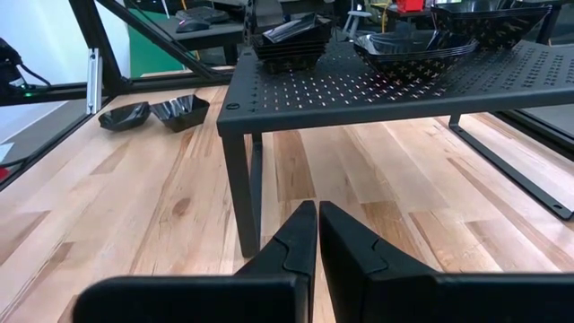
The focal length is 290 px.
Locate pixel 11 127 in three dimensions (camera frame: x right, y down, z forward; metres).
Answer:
(-0.566, -0.070, 0.586)

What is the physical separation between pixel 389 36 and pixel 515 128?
0.299m

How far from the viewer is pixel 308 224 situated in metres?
0.083

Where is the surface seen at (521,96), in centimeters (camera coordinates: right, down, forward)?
(15.7, -4.5, 19.7)

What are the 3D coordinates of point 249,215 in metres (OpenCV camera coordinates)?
(-0.033, 0.043, 0.237)

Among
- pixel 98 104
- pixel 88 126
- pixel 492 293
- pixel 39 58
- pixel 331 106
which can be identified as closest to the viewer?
pixel 492 293

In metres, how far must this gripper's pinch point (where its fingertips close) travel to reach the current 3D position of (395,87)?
0.152

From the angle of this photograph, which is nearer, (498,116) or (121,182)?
(121,182)

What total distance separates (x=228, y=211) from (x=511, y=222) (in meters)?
0.287

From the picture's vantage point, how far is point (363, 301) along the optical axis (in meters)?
0.060

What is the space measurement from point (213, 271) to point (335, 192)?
159 millimetres

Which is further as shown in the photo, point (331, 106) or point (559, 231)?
point (559, 231)

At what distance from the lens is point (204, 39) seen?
1098 millimetres

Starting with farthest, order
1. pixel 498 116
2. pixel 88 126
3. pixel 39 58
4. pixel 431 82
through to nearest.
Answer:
1. pixel 39 58
2. pixel 88 126
3. pixel 498 116
4. pixel 431 82

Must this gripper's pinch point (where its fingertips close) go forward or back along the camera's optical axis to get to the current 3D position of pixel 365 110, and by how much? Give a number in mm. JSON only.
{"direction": "forward", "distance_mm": 85}

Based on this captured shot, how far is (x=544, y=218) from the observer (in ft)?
0.919

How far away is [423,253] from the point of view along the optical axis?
0.846 ft

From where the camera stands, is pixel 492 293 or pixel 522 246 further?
pixel 522 246

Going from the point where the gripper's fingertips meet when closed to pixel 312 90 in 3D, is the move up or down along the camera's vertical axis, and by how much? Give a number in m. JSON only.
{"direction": "up", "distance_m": 0.075}

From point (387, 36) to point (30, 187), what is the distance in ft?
1.579

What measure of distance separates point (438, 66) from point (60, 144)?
1.922ft

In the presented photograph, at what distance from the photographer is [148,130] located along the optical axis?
1.708 feet

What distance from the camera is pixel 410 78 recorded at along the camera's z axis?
0.759 feet

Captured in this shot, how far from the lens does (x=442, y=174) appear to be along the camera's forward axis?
1.159ft

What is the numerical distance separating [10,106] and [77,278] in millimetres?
708

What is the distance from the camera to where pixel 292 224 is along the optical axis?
8.4 cm

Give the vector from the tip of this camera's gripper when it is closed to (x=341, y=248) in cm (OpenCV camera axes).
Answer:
(0.2, 0.3, -3.5)
